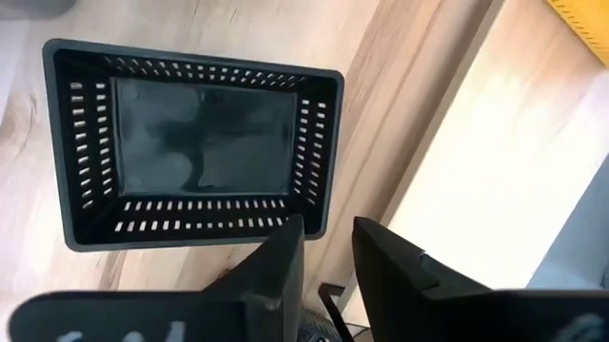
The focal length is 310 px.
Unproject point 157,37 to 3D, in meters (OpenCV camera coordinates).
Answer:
(-0.098, -0.091, 0.205)

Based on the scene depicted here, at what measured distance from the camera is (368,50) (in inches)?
9.94

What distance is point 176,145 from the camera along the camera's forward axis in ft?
0.737

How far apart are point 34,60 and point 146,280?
6.81 inches

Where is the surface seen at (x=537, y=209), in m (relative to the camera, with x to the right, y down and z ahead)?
(0.238, 0.038, 0.311)

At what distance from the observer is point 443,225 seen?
0.899ft

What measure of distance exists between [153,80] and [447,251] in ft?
0.923

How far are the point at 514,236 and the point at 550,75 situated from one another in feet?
0.511

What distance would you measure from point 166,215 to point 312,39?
0.551 feet

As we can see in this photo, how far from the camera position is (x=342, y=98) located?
0.193m

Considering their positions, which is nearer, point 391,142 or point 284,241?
point 284,241

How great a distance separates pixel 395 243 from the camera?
8.1cm

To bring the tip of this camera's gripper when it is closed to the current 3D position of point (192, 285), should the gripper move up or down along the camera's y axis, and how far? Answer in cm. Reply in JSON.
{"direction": "down", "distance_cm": 7.8}

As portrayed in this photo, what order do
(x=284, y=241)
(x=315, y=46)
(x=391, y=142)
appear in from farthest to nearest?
(x=391, y=142)
(x=315, y=46)
(x=284, y=241)

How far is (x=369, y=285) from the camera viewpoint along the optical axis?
0.085 metres

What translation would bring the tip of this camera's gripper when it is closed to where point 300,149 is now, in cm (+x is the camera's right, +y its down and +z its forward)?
(-1.3, -3.6, 13.3)

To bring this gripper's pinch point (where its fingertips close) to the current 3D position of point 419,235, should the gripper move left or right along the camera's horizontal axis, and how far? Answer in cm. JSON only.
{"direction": "right", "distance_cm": 9.0}

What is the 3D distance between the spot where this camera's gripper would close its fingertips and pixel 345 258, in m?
0.207

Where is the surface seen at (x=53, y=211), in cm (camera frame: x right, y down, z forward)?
(-17.6, 2.7, 21.5)

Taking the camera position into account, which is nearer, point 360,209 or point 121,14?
point 121,14

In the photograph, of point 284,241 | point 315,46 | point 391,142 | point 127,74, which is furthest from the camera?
point 391,142

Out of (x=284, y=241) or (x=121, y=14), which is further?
(x=121, y=14)

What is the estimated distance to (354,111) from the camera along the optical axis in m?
0.263

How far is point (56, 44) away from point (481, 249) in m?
0.354

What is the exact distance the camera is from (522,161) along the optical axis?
286 millimetres

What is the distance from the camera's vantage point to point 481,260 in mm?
304

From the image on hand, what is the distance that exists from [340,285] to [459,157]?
0.545 feet
